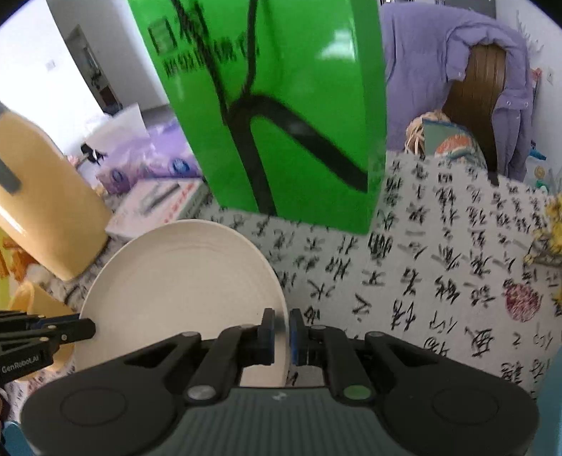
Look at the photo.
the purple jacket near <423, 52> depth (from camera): 53 centimeters
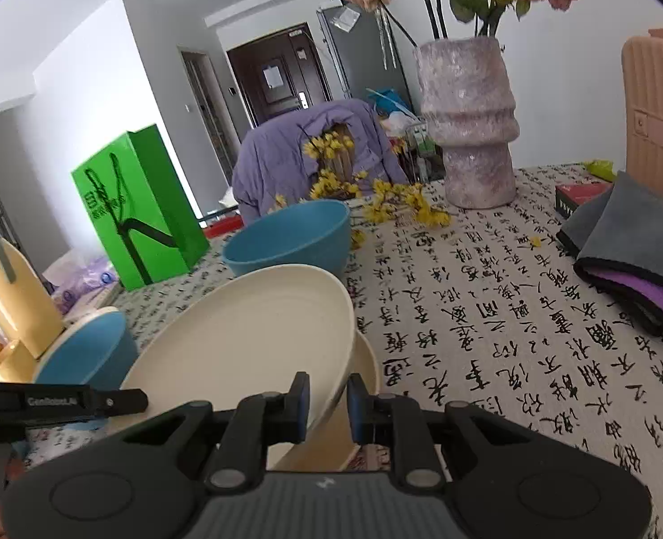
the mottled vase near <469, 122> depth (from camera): 37 centimeters
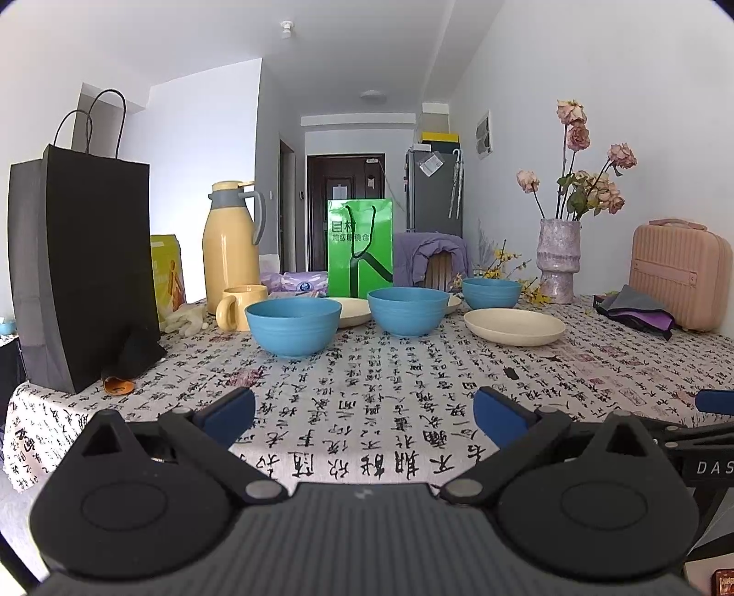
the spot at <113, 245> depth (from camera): 42 centimeters
